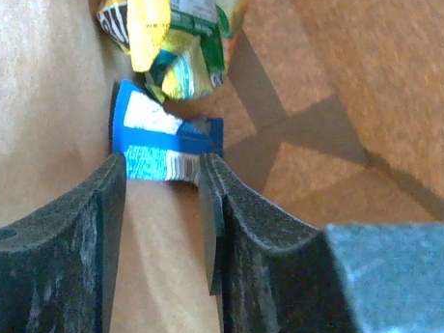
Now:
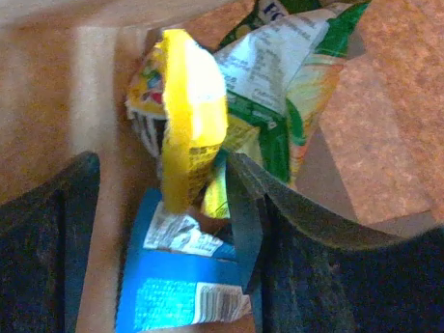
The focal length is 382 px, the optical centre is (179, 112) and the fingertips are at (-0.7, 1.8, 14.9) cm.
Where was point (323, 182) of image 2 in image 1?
[257, 86]
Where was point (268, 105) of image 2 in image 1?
[205, 17]
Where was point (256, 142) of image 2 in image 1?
[198, 46]
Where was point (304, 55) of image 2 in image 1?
out of view
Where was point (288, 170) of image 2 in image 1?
[222, 61]
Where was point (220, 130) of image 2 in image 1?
[165, 14]
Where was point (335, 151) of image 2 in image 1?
[262, 58]
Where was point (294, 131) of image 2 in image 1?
[224, 29]
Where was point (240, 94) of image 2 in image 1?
[184, 11]
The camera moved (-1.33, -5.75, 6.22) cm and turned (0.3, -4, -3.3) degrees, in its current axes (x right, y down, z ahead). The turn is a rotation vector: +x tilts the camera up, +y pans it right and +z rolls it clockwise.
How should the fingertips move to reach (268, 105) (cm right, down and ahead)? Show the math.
Same point in image 1: (205, 17)
Lens distortion: small
Corrected for the turn = (205, 17) rotated by (-0.3, 4, 3.3) degrees = (237, 21)
Parallax in y = 21 - 105 = -84 px
Pixels from centre = 21 - 112 = -91 px
Depth = (focal length * move down - pixels from centre * move ahead) / parallax = (382 * (-5.75) - (-91) * 6.22) / (-84) = (-2196.5 - (-566.02)) / (-84) = -1630.48 / (-84) = 19.4 cm
Right of the camera = (x - centre x) * depth / focal length = (268 - 179) * 19.4 / 382 = 4.5 cm
Down from the camera = (y - centre y) * depth / focal length = (105 - 112) * 19.4 / 382 = -0.4 cm
From the fingertips = (right, down, depth) - fingertips = (4.5, -0.4, 19.4) - (-0.7, 1.8, 14.9) = (5.2, -2.2, 4.5) cm
Between the fingers? no
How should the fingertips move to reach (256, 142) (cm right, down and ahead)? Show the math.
Same point in image 1: (198, 46)
Lens distortion: small
Corrected for the turn = (198, 46) rotated by (-0.3, 4, 3.3) degrees = (229, 50)
Parallax in y = 50 - 142 = -92 px
Pixels from centre = 50 - 112 = -62 px
Depth = (focal length * move down - pixels from centre * move ahead) / parallax = (382 * (-5.75) - (-62) * 6.22) / (-92) = (-2196.5 - (-385.64)) / (-92) = -1810.86 / (-92) = 19.7 cm
Right of the camera = (x - centre x) * depth / focal length = (256 - 179) * 19.7 / 382 = 4.0 cm
Down from the camera = (y - centre y) * depth / focal length = (142 - 112) * 19.7 / 382 = 1.5 cm
From the fingertips = (right, down, depth) - fingertips = (4.0, 1.5, 19.7) - (-0.7, 1.8, 14.9) = (4.7, -0.3, 4.8) cm
Between the fingers? no
